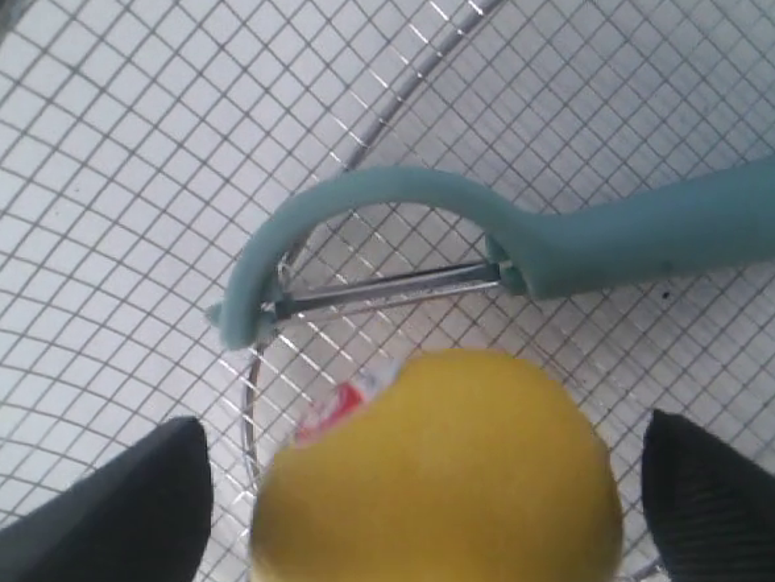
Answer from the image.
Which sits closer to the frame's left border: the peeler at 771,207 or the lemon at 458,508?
The lemon

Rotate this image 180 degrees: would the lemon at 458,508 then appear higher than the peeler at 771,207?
Yes

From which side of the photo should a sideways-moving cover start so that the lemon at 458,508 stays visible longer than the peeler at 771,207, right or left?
Right

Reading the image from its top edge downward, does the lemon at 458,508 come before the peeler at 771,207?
No

